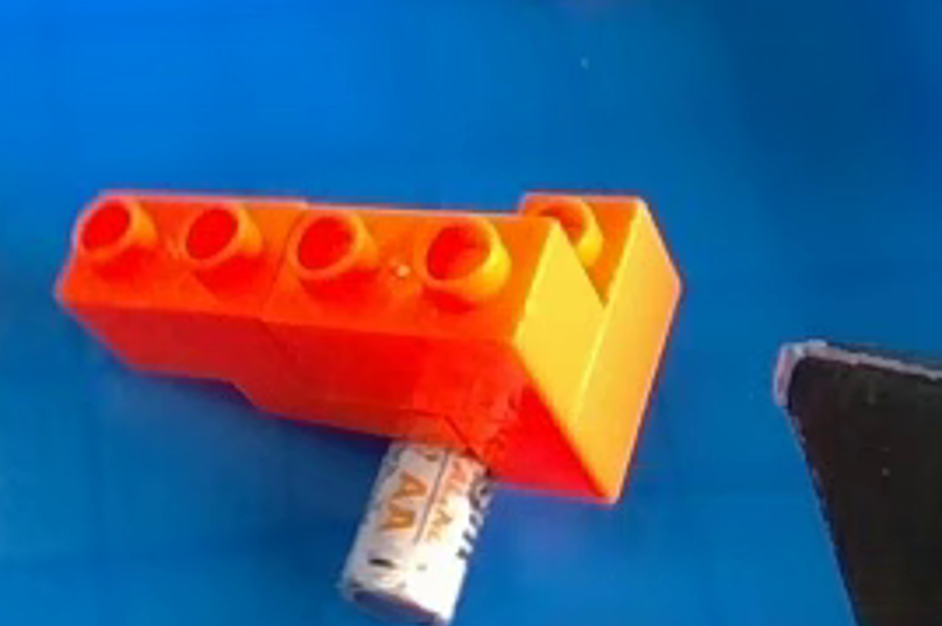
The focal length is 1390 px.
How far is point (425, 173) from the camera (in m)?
0.189
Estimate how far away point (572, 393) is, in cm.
15.0
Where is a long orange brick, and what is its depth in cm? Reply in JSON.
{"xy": [351, 295], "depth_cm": 14.9}
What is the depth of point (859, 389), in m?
0.094
